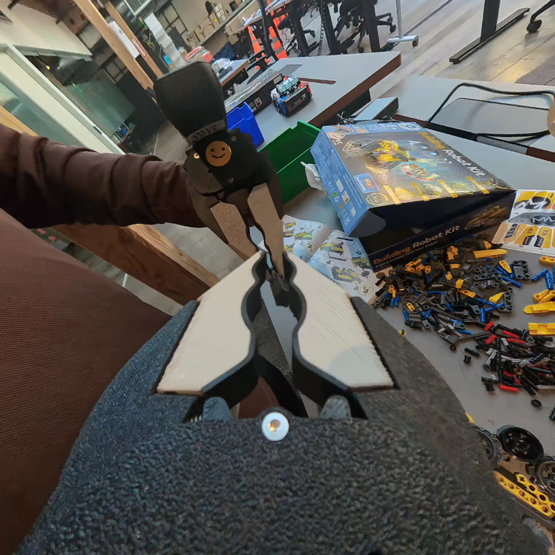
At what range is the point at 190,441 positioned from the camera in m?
0.05

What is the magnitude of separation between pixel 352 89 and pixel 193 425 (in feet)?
3.29

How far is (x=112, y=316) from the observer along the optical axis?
236 mm

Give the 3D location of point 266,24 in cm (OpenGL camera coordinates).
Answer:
(-12.9, 286.4, -263.2)

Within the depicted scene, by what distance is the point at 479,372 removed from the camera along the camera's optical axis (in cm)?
30.3

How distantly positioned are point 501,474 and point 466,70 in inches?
101.17

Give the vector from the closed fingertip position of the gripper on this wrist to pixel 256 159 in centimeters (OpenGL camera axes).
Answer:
(-2.0, 10.4, -7.9)

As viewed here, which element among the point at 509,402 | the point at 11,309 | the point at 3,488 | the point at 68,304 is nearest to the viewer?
the point at 3,488

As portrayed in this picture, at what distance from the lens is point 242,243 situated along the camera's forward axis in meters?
0.23

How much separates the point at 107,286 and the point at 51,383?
118 millimetres

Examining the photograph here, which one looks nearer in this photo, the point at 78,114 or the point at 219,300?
the point at 219,300

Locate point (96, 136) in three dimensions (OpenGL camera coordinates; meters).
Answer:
(-3.322, 2.600, -4.278)

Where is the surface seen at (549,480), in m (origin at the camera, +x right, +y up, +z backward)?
(0.266, -0.198, -0.228)

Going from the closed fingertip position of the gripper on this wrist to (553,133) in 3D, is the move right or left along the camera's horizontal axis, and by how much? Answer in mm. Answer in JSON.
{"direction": "right", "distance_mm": 427}

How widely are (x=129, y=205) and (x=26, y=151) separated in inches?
5.03

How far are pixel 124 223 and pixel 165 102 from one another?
10.68 inches

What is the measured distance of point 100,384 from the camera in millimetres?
189

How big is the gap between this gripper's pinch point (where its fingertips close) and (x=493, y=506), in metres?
0.13

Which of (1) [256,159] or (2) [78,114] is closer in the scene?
(1) [256,159]

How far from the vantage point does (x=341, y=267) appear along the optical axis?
0.49 metres

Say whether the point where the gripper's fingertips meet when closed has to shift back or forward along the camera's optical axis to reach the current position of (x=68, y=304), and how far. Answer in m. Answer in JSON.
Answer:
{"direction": "forward", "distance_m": 0.054}

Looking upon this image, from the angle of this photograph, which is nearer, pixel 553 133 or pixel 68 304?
pixel 68 304

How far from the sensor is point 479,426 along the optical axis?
10.87 inches

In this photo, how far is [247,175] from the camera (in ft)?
0.76

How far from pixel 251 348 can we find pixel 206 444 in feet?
0.10

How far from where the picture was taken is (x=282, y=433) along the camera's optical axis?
5.2cm

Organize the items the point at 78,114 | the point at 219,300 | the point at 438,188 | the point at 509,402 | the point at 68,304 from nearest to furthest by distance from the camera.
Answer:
the point at 219,300 → the point at 68,304 → the point at 509,402 → the point at 438,188 → the point at 78,114
